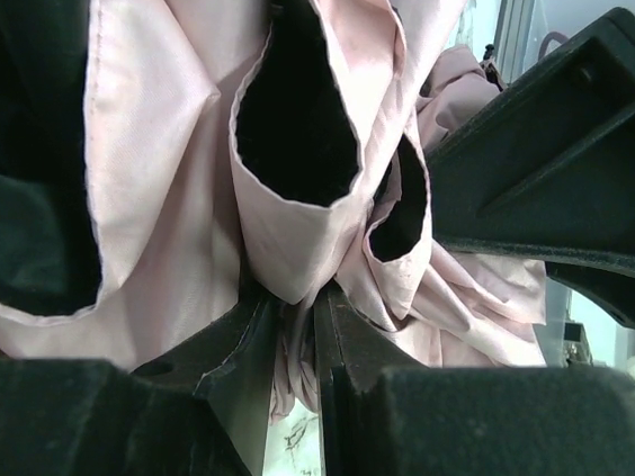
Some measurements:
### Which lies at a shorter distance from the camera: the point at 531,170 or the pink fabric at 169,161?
the pink fabric at 169,161

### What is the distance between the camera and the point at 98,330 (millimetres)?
102 millimetres

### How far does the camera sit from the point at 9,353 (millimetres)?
88 millimetres

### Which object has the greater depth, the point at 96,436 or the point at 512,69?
the point at 512,69

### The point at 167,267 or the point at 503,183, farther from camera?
the point at 503,183

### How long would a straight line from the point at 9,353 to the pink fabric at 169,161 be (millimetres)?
50 millimetres

